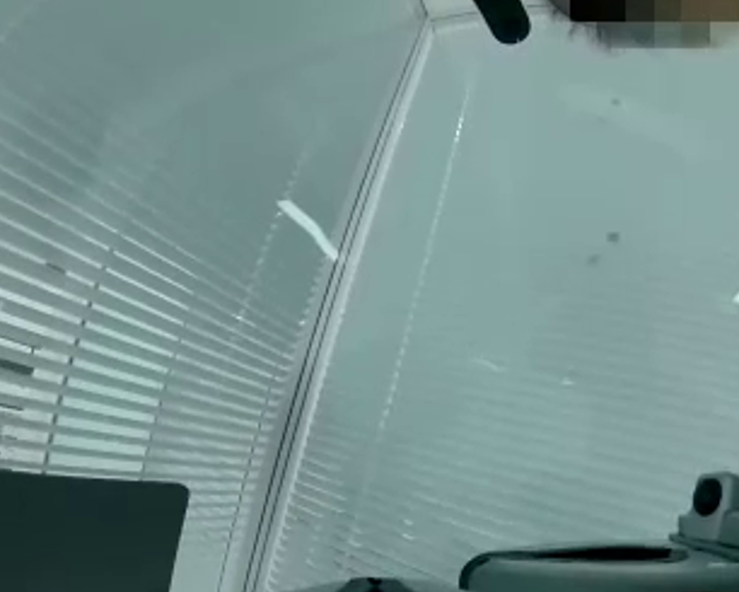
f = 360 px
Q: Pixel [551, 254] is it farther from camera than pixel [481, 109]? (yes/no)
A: No.
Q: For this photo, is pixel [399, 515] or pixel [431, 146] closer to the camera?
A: pixel [399, 515]
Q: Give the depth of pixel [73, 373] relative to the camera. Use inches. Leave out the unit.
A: 13
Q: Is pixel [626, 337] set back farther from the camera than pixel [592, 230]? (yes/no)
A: No.
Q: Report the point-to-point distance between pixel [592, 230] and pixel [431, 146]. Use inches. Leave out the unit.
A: 17
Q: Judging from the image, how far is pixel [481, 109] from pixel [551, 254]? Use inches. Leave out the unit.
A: 18
